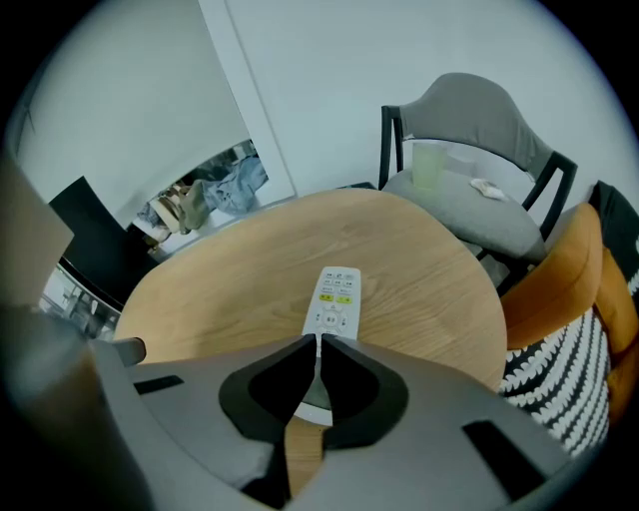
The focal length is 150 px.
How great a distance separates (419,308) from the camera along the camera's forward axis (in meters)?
0.146

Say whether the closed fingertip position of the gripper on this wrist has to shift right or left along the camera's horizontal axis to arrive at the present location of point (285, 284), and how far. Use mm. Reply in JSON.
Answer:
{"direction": "left", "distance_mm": 46}

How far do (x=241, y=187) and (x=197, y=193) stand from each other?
10.00 inches

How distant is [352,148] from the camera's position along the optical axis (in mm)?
639

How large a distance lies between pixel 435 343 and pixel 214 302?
312 millimetres

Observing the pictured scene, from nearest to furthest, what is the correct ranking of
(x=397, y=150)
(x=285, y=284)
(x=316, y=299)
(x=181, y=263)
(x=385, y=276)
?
(x=316, y=299) → (x=385, y=276) → (x=285, y=284) → (x=181, y=263) → (x=397, y=150)

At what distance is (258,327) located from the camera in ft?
0.576

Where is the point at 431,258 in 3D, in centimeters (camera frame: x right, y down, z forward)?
(15.0, 0.2, 18.1)

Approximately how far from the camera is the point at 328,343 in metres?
0.093

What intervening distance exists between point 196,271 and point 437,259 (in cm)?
45.9

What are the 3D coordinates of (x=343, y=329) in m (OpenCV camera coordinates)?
(0.021, 0.069, 0.135)

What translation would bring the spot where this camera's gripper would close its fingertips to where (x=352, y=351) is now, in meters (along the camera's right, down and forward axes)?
(0.025, 0.003, -0.026)

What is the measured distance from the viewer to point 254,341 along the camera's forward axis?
16.4 cm

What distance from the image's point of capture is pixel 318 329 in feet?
0.451

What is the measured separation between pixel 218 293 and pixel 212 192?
0.754 metres

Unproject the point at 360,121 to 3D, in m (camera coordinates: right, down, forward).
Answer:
(0.180, -0.632, 0.549)

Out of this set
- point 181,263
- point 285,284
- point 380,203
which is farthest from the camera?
point 181,263

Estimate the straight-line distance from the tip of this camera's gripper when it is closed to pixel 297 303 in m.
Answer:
0.084

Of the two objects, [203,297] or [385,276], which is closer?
[385,276]

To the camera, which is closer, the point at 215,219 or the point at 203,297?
the point at 203,297

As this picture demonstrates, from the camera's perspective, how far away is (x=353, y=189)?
348mm

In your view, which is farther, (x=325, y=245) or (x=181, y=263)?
(x=181, y=263)

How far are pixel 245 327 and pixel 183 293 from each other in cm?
20.7

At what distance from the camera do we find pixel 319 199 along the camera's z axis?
0.348m

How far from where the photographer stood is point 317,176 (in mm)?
717

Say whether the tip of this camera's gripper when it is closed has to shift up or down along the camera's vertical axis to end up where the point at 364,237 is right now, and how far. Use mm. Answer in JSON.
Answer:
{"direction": "up", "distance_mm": 85}

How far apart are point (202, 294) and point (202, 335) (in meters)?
0.085
